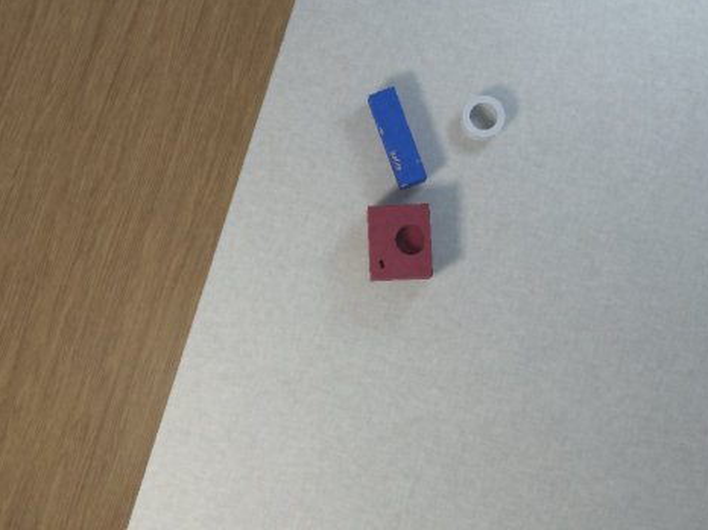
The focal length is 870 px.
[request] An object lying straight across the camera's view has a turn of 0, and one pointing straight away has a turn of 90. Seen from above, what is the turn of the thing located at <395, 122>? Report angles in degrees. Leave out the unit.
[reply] 71
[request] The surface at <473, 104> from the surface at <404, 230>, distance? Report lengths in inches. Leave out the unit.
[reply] 6.5
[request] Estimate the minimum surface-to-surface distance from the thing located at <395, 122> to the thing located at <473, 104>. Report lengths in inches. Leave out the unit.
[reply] 2.4
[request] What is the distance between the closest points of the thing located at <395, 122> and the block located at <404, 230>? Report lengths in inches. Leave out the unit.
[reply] 0.9
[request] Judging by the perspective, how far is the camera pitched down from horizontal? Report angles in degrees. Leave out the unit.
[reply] 85
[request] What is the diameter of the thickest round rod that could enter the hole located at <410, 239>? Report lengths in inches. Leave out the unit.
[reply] 1.3
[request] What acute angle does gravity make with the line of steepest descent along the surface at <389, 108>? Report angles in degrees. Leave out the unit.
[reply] 90
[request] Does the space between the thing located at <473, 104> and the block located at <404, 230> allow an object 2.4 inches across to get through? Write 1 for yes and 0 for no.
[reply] 1
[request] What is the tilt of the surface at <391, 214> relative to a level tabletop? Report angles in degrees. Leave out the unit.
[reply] 0
